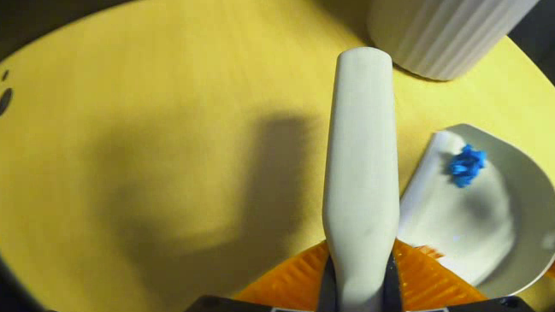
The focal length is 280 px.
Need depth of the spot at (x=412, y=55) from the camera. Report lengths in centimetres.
26.3 cm
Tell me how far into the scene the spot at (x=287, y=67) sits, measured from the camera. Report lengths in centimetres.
29.9 cm
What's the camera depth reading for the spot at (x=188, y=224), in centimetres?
23.2 cm
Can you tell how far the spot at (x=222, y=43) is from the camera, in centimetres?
31.4 cm
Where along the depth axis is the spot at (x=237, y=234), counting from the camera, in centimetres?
22.8 cm
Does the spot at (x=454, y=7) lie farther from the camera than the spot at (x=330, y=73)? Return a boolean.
false
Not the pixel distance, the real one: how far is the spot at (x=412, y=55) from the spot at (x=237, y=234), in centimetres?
28.1 cm
